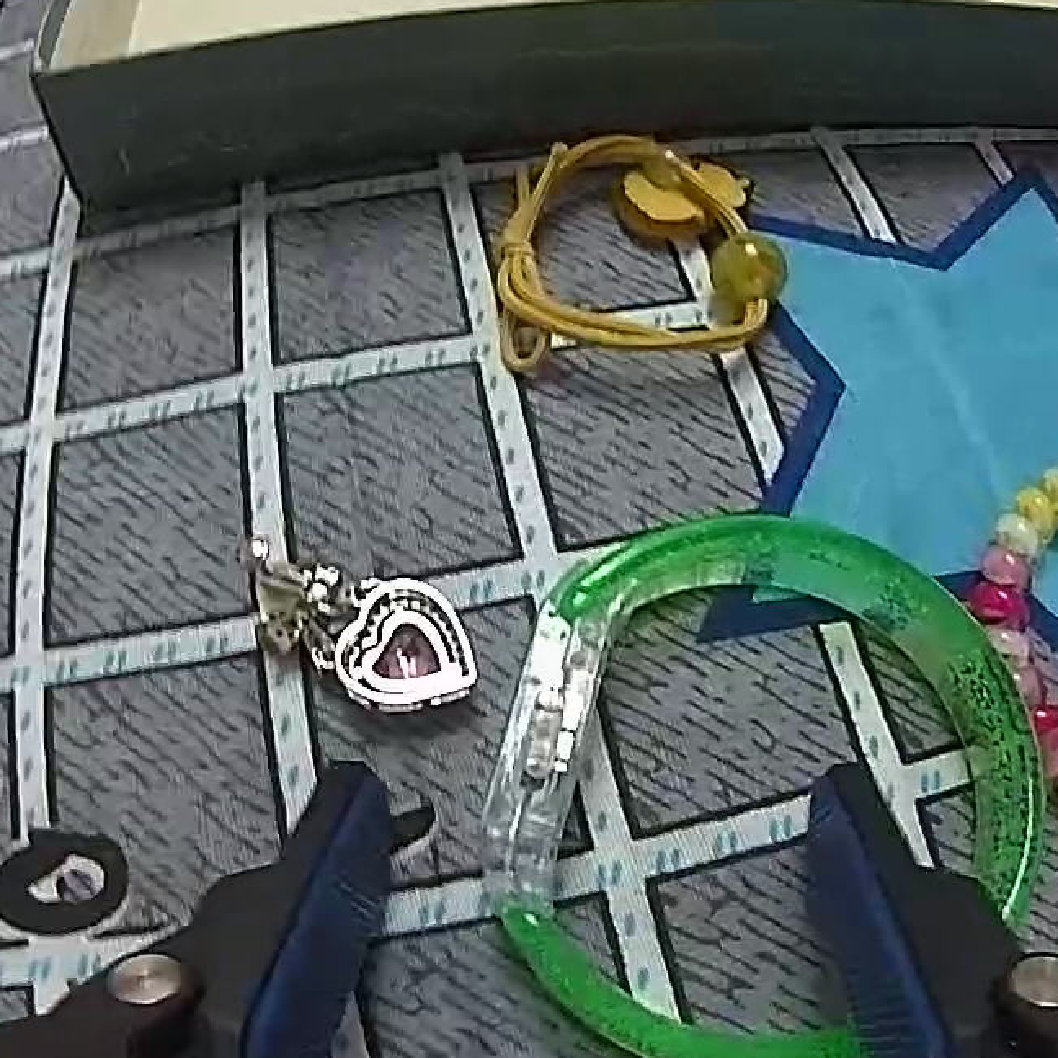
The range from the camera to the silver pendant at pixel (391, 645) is 13 cm.
